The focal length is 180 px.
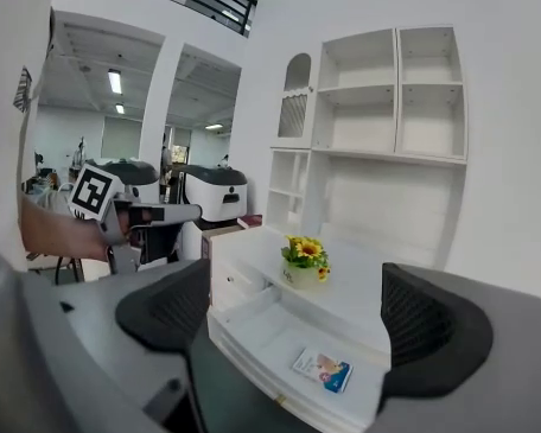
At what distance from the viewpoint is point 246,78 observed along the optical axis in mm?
1674

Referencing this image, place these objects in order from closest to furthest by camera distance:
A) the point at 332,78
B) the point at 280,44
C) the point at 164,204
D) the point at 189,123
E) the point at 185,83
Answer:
1. the point at 164,204
2. the point at 332,78
3. the point at 280,44
4. the point at 185,83
5. the point at 189,123

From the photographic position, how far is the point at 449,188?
0.614 meters

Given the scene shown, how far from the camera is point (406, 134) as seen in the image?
2.273 ft

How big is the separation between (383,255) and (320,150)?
2.174 ft

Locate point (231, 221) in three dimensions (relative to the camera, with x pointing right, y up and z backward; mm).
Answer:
(-326, -44, -1525)

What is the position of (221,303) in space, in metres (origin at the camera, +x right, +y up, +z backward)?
(-0.268, -0.473, -0.954)

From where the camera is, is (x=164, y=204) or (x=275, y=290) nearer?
(x=164, y=204)

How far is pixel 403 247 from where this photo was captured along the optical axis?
0.822m

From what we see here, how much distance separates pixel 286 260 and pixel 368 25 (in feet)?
4.896

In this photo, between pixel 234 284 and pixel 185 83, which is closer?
pixel 234 284

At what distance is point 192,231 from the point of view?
4.489ft

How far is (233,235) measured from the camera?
3.248 ft

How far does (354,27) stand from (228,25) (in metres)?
1.902

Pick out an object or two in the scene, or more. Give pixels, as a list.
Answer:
- packet (323, 369)
- drawer (281, 399)

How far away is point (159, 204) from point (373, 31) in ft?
3.579

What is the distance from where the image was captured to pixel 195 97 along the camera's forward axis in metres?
3.336

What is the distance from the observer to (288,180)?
120.1cm
